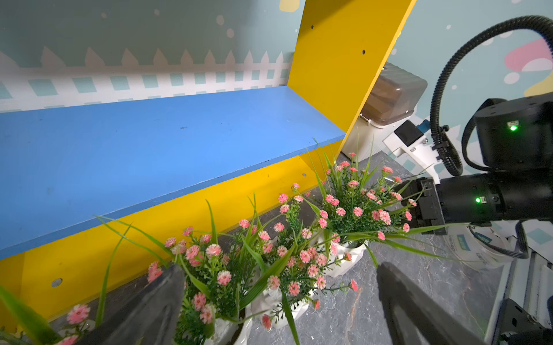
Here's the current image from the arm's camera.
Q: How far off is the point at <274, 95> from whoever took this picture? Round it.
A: 43 cm
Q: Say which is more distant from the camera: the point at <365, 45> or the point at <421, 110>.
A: The point at <421, 110>
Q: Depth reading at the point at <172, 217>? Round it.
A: 33 cm
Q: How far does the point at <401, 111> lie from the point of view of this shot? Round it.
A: 48 cm
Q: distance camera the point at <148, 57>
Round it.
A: 44 cm
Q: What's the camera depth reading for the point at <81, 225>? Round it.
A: 17 cm
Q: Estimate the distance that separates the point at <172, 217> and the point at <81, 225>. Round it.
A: 16 cm
